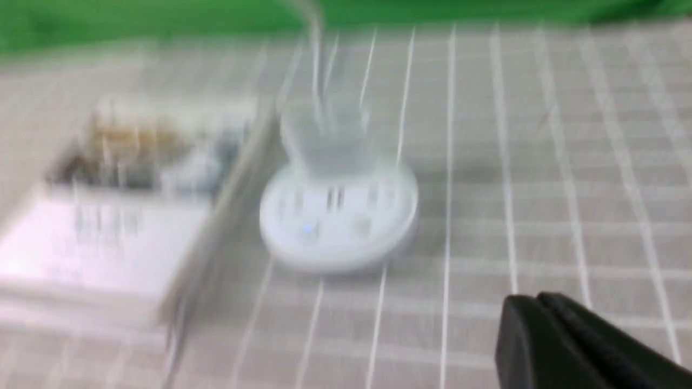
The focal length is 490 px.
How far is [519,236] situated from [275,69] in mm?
340

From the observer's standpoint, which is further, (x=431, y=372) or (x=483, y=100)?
(x=483, y=100)

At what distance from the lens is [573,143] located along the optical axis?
420 mm

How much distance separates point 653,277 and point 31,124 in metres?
0.636

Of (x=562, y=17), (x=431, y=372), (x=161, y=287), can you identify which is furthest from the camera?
(x=562, y=17)

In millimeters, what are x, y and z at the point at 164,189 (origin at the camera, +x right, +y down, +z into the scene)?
(-162, -12, 414)

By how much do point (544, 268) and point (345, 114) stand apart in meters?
0.184

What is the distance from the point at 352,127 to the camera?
0.378 m

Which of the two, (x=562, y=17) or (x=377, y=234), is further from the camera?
(x=562, y=17)

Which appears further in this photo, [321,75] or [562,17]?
[562,17]

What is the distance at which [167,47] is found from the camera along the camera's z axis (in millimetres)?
630

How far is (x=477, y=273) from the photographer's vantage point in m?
0.358

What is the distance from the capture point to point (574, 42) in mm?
504

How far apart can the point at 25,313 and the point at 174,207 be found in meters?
0.145

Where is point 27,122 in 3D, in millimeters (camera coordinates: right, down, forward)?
(-381, -93, 569)

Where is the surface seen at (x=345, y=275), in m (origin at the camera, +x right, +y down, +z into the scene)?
(-0.008, 0.055, 0.374)

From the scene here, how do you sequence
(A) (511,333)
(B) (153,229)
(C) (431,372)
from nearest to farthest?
1. (A) (511,333)
2. (C) (431,372)
3. (B) (153,229)

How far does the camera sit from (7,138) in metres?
0.555

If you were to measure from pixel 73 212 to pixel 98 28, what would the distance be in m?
0.398

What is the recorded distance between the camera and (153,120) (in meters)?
0.474

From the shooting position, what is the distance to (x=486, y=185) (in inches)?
16.02

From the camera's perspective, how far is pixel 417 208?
383mm

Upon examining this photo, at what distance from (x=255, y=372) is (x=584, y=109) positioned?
35.6 centimetres
